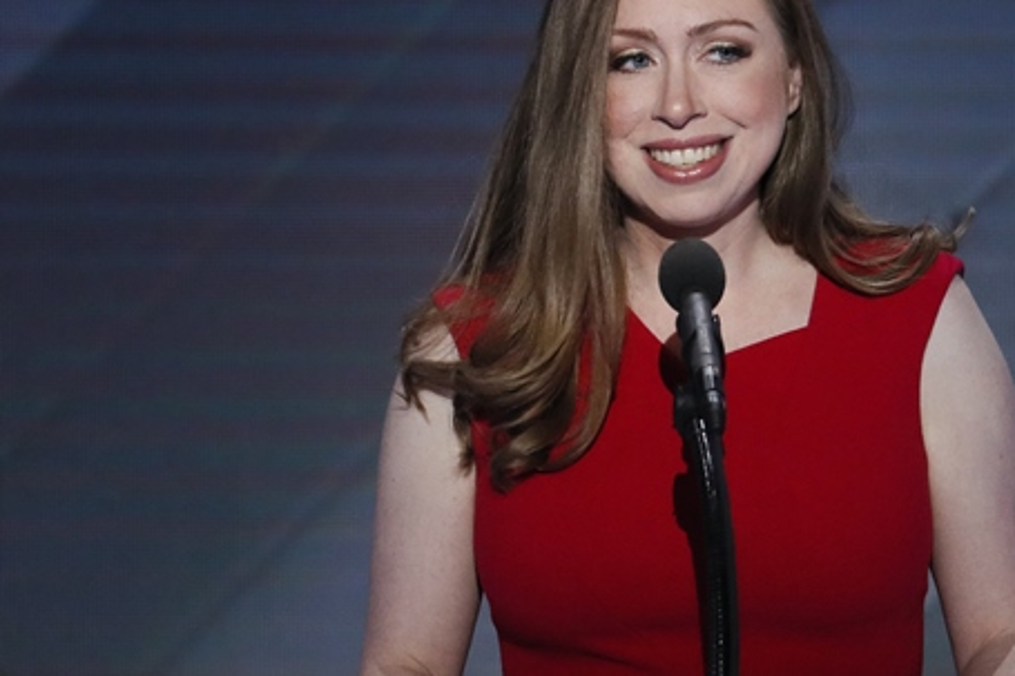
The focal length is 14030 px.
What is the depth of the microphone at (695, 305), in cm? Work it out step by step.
Edge pixels: (693, 238), (693, 413)
True span across the view: about 10.7 cm
Span in pixels = 413 - 238 = 175 px
Depth = focal length * true span / span in pixels = 14030 * 10.7 / 175 = 857.8 cm
